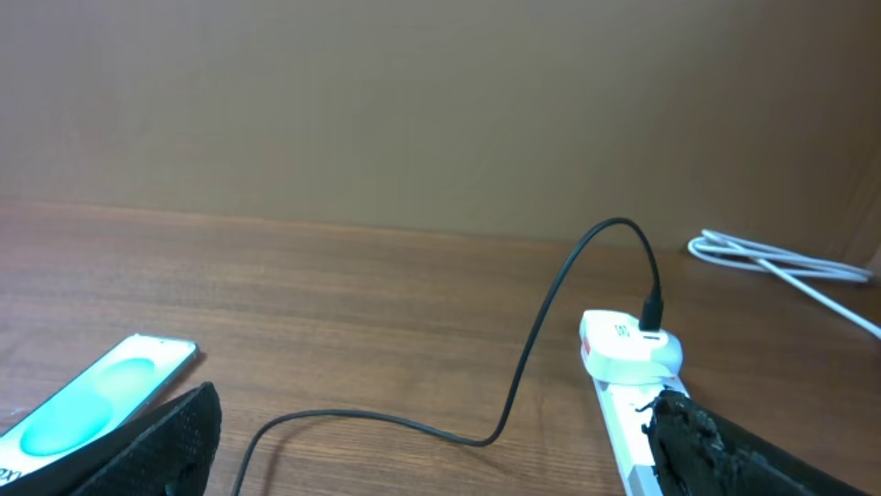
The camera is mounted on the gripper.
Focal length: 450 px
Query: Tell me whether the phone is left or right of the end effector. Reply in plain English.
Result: I'm going with left.
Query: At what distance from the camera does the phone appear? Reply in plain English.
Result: Looks like 33.2 centimetres.
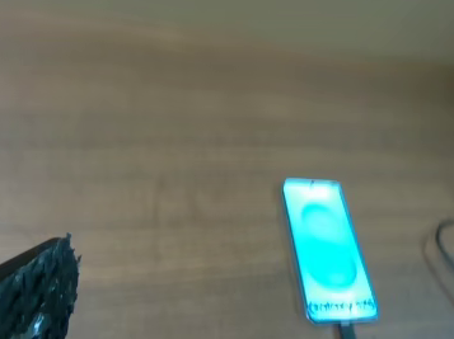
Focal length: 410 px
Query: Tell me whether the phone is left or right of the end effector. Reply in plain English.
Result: I'm going with right.
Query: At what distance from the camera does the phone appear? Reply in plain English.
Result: Looks like 38.1 centimetres.
